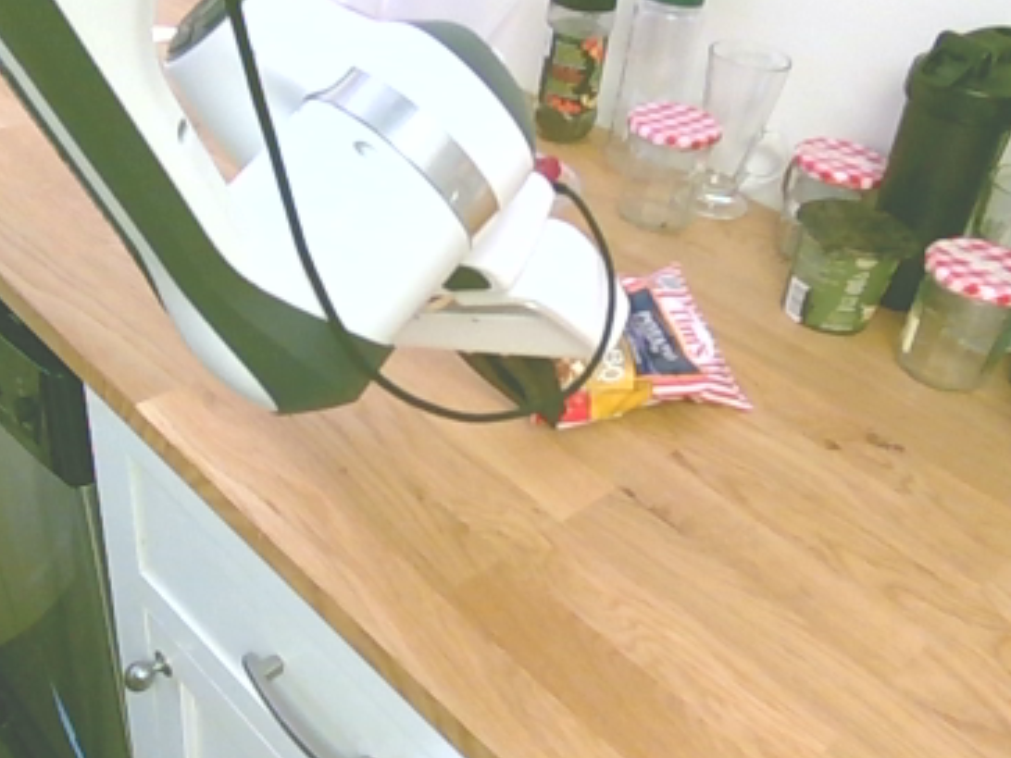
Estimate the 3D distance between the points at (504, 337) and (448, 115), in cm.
20.2
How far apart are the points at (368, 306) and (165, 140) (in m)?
0.110
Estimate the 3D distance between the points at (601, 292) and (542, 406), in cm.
13.7
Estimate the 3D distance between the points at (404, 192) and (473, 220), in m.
0.037
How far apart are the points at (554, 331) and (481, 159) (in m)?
0.161
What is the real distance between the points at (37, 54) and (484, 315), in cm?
32.1
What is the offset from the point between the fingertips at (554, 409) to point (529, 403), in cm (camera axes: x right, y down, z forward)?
-1.8, -0.4, -2.0
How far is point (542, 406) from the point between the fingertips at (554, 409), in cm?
2.8
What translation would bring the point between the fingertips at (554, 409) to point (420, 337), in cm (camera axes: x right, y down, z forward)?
-8.7, -4.4, -5.5
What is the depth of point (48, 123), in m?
0.366
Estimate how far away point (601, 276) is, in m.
0.575
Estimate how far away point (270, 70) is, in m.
0.466
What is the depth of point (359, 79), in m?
0.442
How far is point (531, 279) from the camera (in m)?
0.552
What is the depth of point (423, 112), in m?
0.433
